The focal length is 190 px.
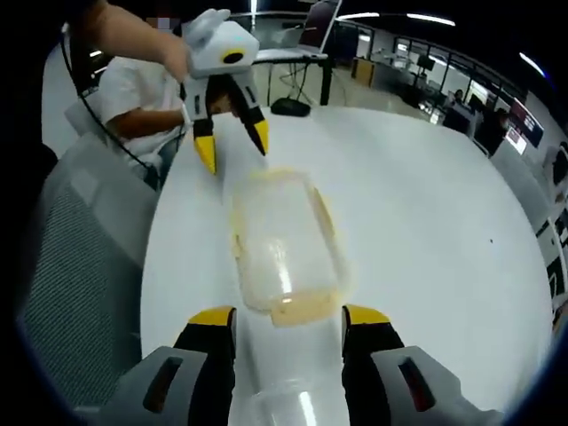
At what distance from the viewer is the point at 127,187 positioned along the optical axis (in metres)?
0.214

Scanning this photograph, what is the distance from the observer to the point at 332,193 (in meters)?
0.257

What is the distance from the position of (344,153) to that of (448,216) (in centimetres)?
22.5

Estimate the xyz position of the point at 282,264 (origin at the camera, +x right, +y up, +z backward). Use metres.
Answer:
(-0.005, -0.048, -0.195)

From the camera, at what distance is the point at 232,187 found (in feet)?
0.851

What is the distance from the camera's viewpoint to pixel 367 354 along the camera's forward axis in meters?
0.059

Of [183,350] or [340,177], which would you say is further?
[340,177]

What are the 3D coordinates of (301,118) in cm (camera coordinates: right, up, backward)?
(3.4, 23.8, -40.1)

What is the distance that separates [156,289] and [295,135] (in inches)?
13.72

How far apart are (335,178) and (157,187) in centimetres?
47.5

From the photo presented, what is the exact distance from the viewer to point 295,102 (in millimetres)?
401

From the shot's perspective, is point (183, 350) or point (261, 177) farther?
point (261, 177)

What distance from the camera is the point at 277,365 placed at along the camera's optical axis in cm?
13.4

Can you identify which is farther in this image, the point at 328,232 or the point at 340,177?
the point at 340,177

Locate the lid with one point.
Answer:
[281,410]

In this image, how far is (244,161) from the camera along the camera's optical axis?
295mm

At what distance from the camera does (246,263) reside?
0.194 metres

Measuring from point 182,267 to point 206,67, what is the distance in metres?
0.231
